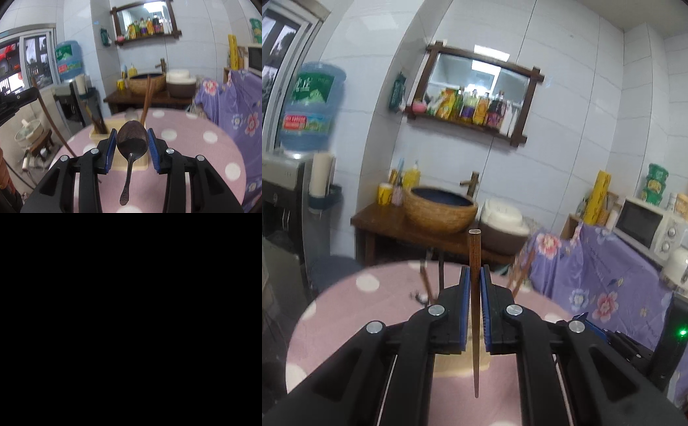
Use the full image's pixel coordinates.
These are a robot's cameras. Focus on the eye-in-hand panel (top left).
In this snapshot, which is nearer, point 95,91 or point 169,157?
point 169,157

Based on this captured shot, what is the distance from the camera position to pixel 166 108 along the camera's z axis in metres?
0.84

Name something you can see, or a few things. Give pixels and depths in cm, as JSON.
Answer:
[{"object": "cream utensil holder", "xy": [104, 130], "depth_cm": 30.4}, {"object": "metal spoon", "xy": [132, 141], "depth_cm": 10.2}]

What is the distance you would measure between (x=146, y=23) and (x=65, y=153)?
4.231 feet

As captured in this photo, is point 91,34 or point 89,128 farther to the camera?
point 91,34

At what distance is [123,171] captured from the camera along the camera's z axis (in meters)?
0.29

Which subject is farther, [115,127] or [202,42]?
[202,42]

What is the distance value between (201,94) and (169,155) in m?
0.76

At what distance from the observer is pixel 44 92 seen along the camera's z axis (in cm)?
81.6

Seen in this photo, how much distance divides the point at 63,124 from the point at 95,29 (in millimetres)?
1128

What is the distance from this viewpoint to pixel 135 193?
217 mm

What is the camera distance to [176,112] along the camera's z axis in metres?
0.56

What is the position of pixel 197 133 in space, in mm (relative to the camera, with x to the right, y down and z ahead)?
(284, 118, 374)

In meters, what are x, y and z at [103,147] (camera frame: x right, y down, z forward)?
(-0.024, 0.037, 0.087)

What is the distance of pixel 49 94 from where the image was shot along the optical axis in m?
0.89

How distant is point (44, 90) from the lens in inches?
32.07

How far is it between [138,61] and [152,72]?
0.21 metres

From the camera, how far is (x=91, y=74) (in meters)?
1.01
